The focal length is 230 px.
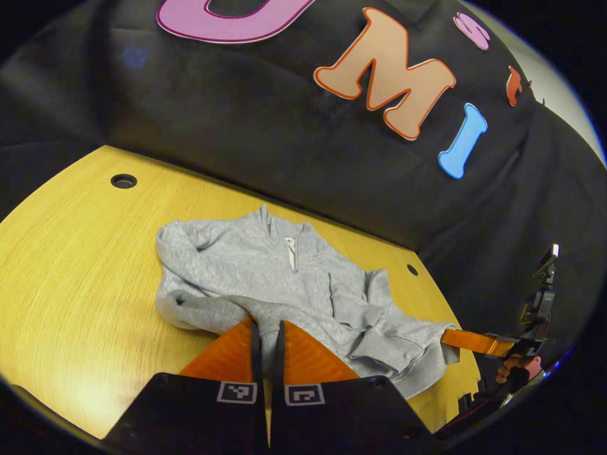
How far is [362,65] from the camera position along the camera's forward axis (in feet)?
1.10

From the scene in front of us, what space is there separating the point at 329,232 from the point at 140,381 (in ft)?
1.66

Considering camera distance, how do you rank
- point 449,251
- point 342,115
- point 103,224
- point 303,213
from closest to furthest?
point 103,224 → point 342,115 → point 303,213 → point 449,251

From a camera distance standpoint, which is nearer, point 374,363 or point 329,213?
point 374,363

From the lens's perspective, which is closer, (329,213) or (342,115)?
(342,115)

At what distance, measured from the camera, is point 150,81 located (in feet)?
0.91

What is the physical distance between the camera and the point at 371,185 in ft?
1.79

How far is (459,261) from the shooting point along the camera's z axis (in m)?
0.76

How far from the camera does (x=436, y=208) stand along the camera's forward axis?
2.085 feet

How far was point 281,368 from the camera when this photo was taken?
81mm

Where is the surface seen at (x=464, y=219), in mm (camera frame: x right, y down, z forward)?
(611, -33, 709)

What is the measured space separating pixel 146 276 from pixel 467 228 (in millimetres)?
990

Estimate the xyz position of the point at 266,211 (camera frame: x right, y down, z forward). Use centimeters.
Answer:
(-7.3, -3.5, 44.5)

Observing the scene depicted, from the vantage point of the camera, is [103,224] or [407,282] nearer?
[103,224]

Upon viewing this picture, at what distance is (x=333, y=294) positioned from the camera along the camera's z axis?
0.36 metres

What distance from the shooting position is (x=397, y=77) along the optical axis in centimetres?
35.8

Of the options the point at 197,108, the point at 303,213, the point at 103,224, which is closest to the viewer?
the point at 103,224

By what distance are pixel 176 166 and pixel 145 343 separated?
425mm

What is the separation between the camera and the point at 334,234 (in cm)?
55.9

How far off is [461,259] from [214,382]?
961 mm

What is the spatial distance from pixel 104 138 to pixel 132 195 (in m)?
0.23

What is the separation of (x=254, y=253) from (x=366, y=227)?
392 millimetres

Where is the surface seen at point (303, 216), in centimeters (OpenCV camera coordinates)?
(0.0, -3.1, 55.1)
